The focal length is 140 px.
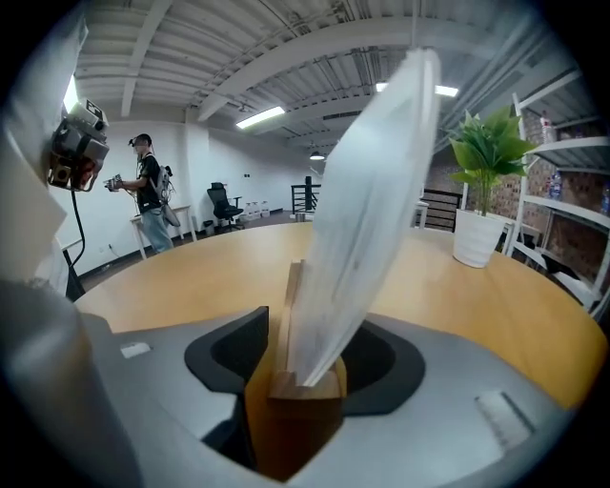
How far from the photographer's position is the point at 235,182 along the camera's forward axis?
3998mm

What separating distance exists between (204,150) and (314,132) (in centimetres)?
404.5

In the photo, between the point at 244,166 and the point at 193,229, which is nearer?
the point at 193,229

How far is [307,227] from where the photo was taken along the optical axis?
45.6 cm

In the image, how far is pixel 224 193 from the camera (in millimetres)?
3279

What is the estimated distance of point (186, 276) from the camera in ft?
0.651

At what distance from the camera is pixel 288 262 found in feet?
0.803

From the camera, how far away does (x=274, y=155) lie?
5.133 metres

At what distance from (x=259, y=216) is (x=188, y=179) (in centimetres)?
263.7

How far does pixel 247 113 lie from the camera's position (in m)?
2.985

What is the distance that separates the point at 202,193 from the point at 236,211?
1.037 meters

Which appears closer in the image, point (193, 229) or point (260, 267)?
point (260, 267)

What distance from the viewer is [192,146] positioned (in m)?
2.451

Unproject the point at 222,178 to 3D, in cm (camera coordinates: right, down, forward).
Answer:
(-230.2, -171.1, 355.3)

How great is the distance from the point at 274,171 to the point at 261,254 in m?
5.821

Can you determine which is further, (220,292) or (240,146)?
(240,146)

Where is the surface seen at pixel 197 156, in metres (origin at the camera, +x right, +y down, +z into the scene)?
(-2.516, -1.953, 2.653)
